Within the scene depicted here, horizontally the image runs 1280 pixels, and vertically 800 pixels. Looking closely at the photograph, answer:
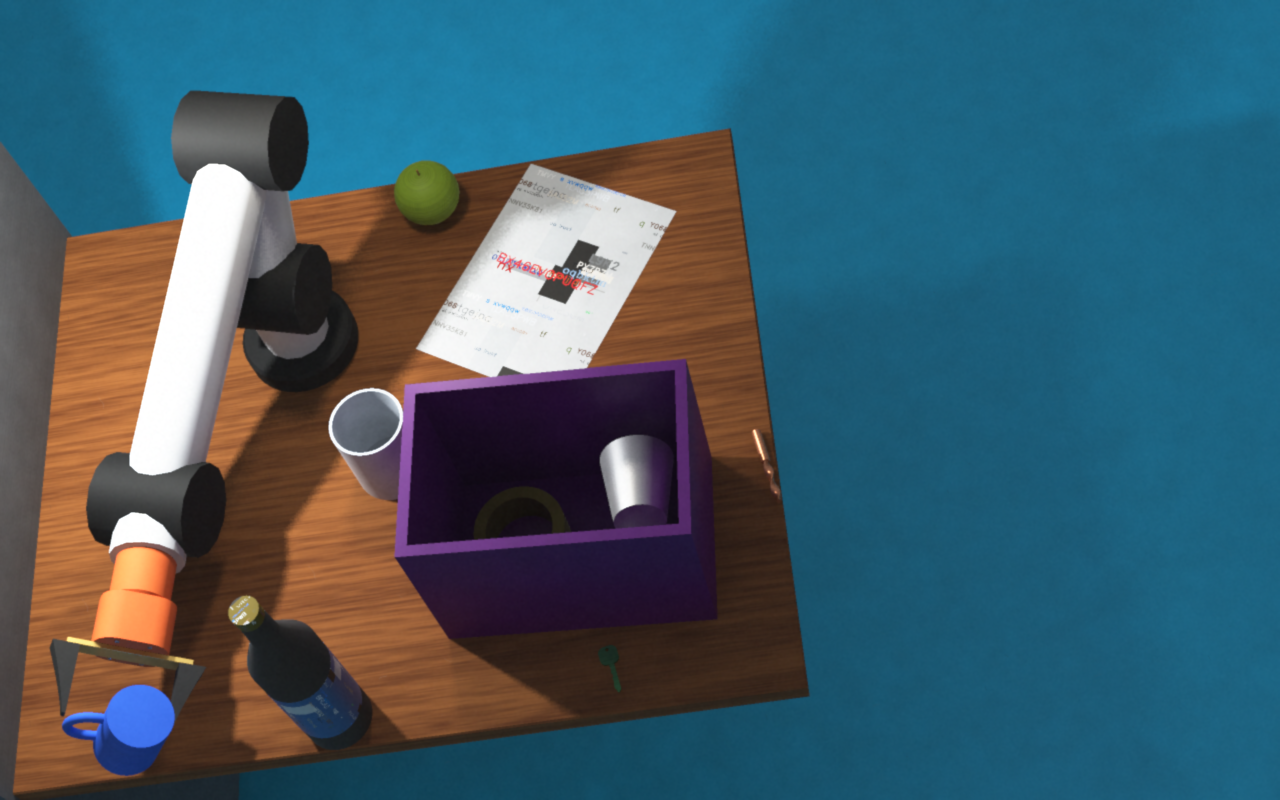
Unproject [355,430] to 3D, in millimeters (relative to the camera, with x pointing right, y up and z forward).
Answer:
(-330, -35, 2063)

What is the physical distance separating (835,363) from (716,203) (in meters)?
0.72

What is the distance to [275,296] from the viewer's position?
79.76 inches

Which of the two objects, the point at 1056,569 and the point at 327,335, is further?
the point at 1056,569

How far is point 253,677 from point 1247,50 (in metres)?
2.10

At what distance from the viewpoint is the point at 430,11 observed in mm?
3387

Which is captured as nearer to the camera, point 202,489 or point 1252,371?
point 202,489

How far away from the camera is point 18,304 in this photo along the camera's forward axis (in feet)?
7.11

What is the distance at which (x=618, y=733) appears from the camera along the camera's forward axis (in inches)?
103.24

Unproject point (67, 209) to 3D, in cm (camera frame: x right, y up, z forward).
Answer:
(-105.7, 35.2, 328.6)

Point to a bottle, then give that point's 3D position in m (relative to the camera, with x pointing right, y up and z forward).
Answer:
[302,676], at (-0.335, -0.275, 1.768)

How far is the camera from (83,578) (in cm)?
208.5

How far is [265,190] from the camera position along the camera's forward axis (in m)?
1.98

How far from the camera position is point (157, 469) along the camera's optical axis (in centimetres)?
194.5

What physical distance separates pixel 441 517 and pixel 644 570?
0.839ft

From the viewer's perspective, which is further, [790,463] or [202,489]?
[790,463]

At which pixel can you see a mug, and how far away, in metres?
(127, 729), 1.798 metres

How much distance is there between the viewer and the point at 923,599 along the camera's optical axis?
265.1 cm

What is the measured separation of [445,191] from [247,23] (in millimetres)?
1423
